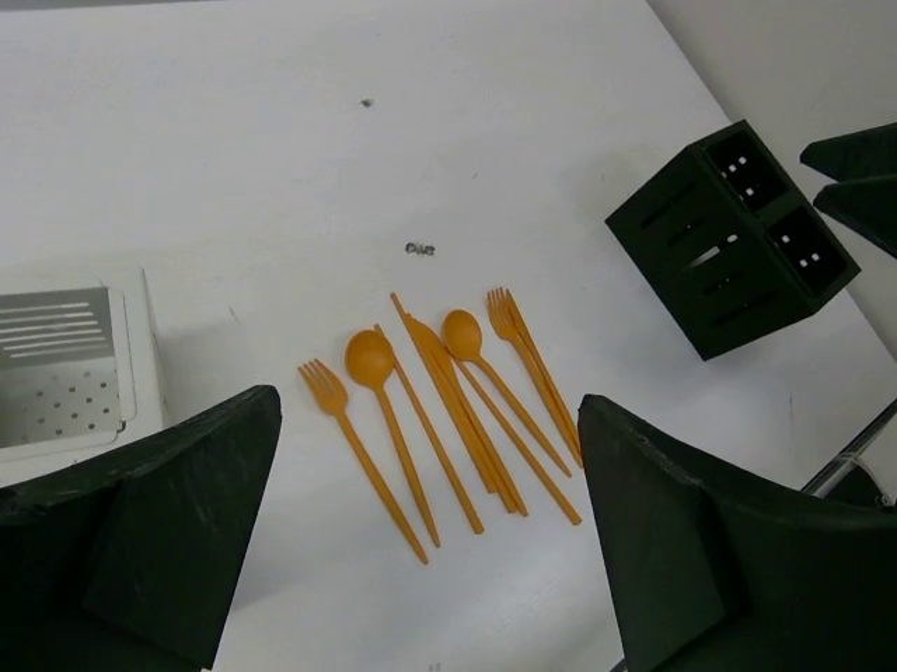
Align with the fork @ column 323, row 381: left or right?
My answer: left.
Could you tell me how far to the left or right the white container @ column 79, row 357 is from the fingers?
About 230 mm to the left.
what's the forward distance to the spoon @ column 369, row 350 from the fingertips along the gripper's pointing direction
Around 191 mm forward.
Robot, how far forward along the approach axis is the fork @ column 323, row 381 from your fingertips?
The fork @ column 323, row 381 is 164 mm ahead.
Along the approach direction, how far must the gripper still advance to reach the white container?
Something like 128 mm.
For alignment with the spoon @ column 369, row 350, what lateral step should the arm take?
That's 59 mm to the left.
